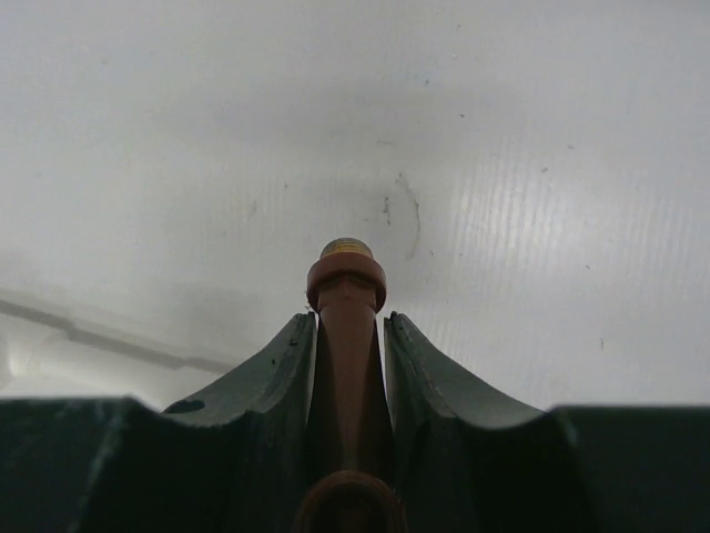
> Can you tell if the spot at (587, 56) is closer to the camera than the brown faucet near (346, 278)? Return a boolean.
False
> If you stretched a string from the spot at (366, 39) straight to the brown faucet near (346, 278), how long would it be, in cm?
15.0 cm
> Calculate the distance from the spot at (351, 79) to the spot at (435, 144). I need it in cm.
5.7 cm
